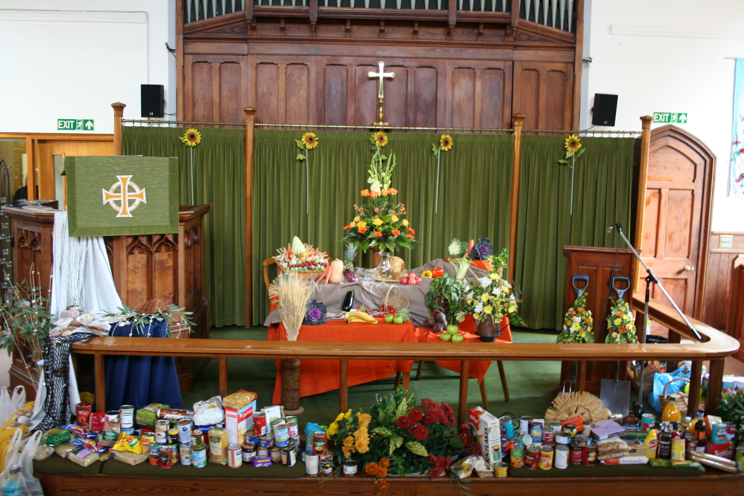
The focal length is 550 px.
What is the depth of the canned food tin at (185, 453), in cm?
256.6
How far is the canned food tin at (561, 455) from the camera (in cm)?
262.3
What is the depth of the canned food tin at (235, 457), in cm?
255.5
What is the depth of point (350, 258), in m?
5.070
